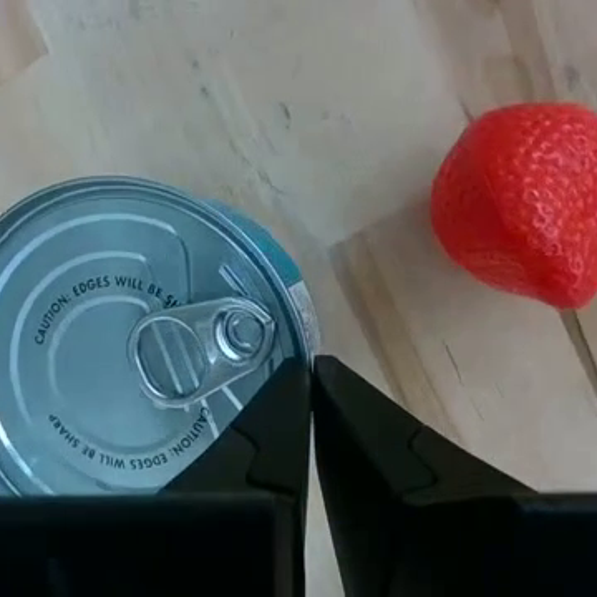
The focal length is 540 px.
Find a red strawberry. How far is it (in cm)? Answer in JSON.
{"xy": [538, 199], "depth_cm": 9.1}
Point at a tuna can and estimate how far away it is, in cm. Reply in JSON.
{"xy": [126, 342], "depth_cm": 11.5}
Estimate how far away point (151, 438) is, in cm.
11.7
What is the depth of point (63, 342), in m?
0.117
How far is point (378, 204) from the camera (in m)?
0.131
